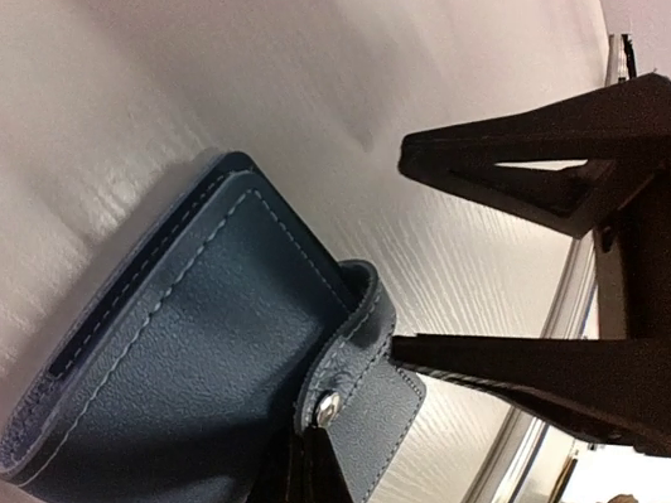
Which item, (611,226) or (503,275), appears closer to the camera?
(611,226)

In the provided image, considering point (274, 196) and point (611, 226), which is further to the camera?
point (611, 226)

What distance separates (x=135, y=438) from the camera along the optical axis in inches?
2.59

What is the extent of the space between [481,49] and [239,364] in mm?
166

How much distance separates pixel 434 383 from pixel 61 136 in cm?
16.6

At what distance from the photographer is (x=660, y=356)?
0.070 m

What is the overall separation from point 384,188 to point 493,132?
0.040 meters

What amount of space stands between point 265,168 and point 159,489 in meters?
0.074

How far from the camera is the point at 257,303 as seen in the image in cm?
8.2

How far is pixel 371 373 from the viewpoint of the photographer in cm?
11.2

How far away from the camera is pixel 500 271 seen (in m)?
0.214

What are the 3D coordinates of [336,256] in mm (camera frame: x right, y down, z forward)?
(0, 1, 120)

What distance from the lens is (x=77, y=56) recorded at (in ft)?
0.204

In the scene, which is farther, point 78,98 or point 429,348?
point 429,348

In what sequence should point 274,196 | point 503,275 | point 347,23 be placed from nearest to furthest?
point 274,196
point 347,23
point 503,275

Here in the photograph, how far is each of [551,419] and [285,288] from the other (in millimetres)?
87

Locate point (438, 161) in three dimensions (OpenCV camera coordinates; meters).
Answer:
(0.029, -0.024, 0.115)

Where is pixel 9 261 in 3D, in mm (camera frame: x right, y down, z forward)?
(-56, 3, 60)

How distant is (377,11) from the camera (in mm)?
118

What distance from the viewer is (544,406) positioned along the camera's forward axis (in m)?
0.106

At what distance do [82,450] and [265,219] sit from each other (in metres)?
0.054

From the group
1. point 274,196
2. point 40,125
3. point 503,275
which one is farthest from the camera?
point 503,275

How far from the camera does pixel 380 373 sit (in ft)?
0.380
